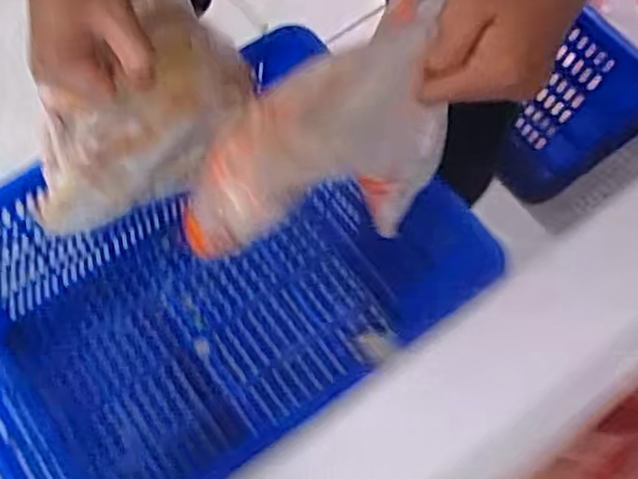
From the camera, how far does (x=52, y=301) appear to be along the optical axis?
993 millimetres

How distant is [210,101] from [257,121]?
9.2 cm

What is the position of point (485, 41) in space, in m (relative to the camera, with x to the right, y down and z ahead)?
(0.084, -0.103, 0.376)

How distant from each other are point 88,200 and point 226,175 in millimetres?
130

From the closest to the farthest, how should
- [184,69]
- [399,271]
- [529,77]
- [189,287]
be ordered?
1. [529,77]
2. [184,69]
3. [399,271]
4. [189,287]

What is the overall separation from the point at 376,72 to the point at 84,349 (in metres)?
0.807

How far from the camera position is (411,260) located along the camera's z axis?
0.966 m

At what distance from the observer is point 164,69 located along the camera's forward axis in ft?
1.520

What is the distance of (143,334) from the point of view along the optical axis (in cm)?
106.5

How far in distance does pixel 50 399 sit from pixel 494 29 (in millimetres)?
852

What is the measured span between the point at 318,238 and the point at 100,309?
1.277 ft

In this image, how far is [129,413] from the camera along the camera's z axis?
1011 millimetres

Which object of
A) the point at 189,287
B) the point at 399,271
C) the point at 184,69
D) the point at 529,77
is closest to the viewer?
the point at 529,77

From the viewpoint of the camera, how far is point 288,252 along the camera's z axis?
1.147 metres

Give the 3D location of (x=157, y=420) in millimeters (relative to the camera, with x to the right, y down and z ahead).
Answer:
(-264, 295, 1022)

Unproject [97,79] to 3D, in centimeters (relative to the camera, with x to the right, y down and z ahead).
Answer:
(-14.6, -10.5, 41.6)

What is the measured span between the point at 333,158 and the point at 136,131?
0.186 m

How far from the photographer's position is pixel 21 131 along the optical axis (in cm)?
123.0

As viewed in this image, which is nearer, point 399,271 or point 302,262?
point 399,271

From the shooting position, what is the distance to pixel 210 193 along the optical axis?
51.4 cm

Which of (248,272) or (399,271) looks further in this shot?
(248,272)

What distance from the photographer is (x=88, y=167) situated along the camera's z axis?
0.502m

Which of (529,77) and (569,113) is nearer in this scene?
(529,77)
